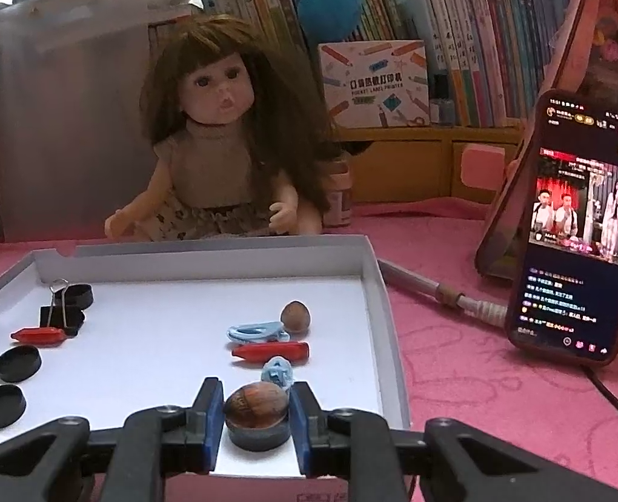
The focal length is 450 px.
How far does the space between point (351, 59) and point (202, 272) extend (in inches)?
10.96

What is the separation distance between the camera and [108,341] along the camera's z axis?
11.26 inches

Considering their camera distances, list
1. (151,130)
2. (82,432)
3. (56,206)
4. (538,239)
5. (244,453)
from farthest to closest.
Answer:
1. (56,206)
2. (151,130)
3. (538,239)
4. (244,453)
5. (82,432)

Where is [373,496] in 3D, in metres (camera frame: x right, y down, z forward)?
(0.011, 0.037, 0.062)

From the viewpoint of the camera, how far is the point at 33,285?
1.170 ft

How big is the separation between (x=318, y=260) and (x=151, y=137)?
0.21 metres

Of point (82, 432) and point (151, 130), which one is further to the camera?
point (151, 130)

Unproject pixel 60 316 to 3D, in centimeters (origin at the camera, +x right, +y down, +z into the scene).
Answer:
(-18.1, 4.6, 29.3)

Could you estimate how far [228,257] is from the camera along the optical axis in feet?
1.18

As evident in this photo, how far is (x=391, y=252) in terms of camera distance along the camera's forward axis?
40.8cm

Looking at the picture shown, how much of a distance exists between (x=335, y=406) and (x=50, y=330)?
0.20m

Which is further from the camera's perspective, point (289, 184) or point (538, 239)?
point (289, 184)

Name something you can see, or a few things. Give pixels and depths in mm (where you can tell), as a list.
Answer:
- walnut (257, 406): 138 mm
- black cap (259, 436)

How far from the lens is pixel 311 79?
42.6cm

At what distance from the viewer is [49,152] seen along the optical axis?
1.562 ft

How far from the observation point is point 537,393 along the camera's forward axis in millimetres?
228

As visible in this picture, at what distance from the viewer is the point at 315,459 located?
0.312 ft

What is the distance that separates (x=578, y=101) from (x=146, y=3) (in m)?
0.45
